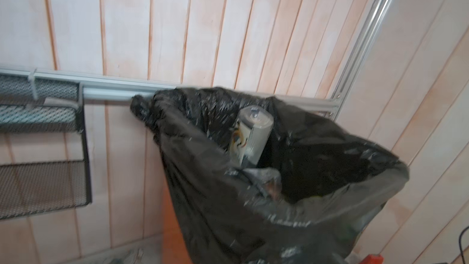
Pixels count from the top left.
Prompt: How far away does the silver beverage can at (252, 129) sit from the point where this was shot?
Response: approximately 36.1 cm

